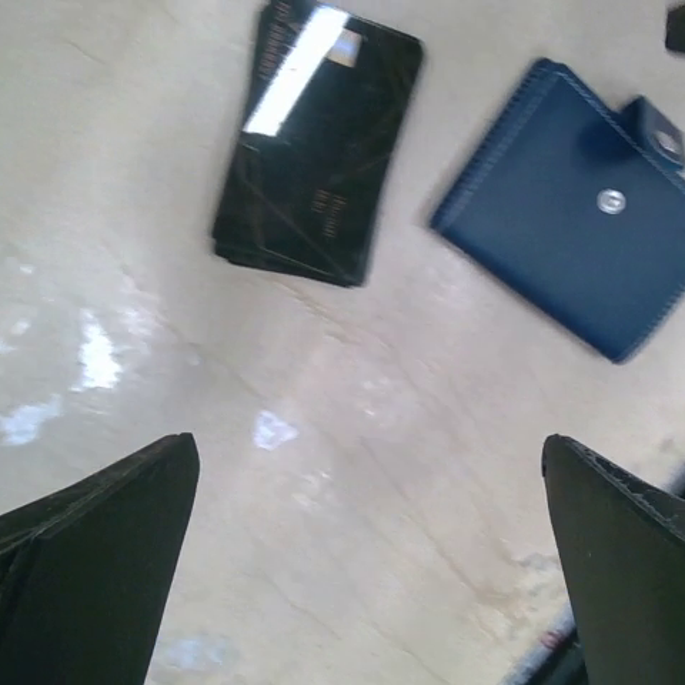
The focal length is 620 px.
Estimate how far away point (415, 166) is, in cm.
23.4
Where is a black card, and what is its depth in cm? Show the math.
Position in the image: (334, 63)
Opposite edges: (241, 126), (390, 158)
Apparent span = √((390 - 241)² + (158 - 126)²) = 152 px
Physical span ≈ 5.2 cm
Depth = focal length × physical span / apparent span = 620 × 5.2 / 152 = 21.2 cm
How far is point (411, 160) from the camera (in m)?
0.23
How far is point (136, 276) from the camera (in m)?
0.22
